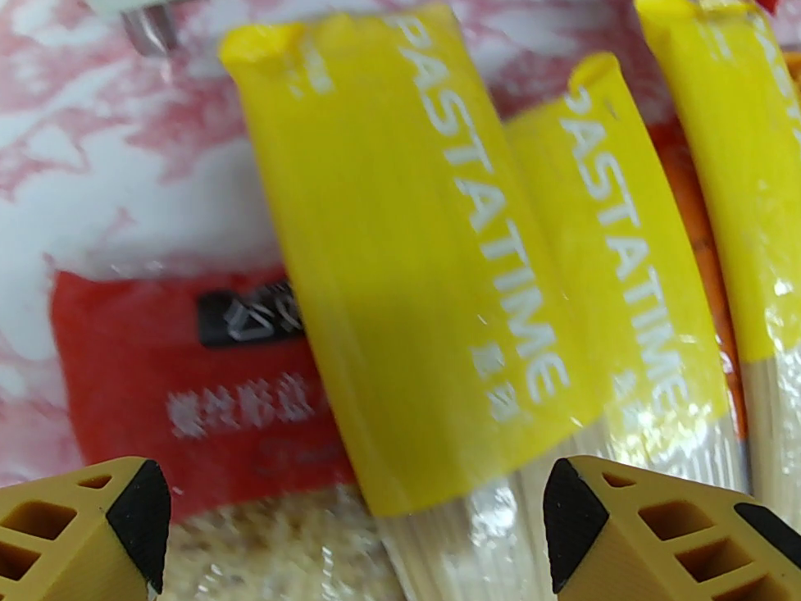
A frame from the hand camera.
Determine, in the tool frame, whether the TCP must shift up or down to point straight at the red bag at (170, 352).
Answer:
The gripper should go down.
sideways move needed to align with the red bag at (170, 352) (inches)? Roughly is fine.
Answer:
It comes to 2in to the left.
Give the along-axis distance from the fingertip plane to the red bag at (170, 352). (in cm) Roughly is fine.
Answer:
I'd say 6cm.
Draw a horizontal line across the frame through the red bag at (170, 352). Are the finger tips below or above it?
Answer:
In the frame, the finger tips are below the red bag at (170, 352).
